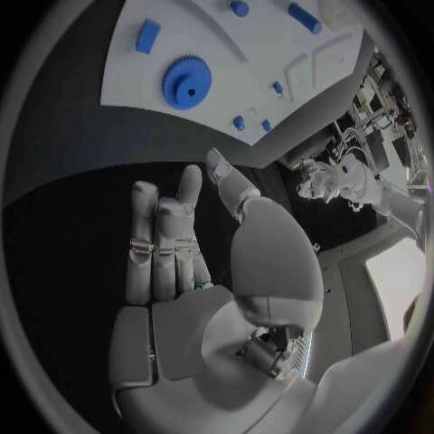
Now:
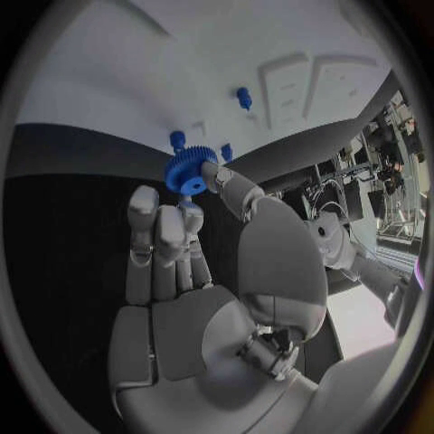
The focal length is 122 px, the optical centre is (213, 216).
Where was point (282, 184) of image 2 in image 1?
[311, 150]
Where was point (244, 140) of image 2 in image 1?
[277, 114]
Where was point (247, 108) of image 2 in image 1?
[280, 92]
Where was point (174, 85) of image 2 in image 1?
[243, 87]
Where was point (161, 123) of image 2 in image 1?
[231, 111]
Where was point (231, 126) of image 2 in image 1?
[269, 106]
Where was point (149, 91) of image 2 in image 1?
[230, 91]
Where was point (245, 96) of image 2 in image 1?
[278, 86]
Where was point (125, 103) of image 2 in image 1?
[215, 99]
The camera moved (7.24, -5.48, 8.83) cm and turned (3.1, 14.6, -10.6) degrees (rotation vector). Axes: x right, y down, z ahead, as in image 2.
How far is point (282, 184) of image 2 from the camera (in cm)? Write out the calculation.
Match in image 1: (311, 150)
Lens distortion: too large to triangulate
Depth by eye ≈ 127.7 cm
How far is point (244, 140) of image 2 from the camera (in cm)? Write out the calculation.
Match in image 1: (277, 114)
Lens distortion: too large to triangulate
Depth by eye ≈ 20.7 cm
